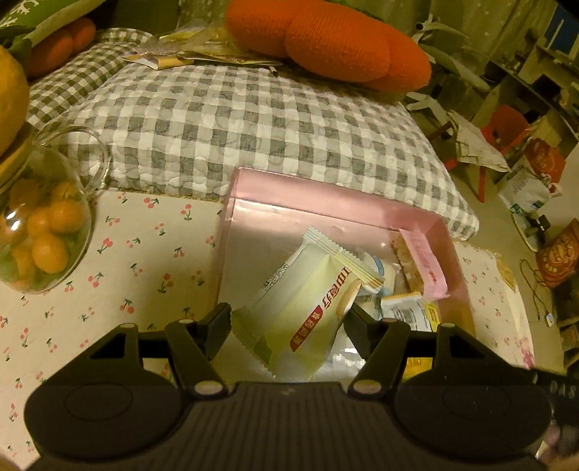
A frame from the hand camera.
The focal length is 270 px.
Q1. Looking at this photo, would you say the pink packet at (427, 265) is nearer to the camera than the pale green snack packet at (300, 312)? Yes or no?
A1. no

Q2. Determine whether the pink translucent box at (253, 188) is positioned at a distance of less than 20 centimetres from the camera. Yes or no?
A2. no

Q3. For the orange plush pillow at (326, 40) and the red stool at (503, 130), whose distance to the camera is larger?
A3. the red stool

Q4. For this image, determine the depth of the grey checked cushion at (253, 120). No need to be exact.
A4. about 26 centimetres

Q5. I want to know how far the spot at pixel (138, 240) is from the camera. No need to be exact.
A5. about 23 centimetres

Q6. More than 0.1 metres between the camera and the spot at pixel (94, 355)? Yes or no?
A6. no

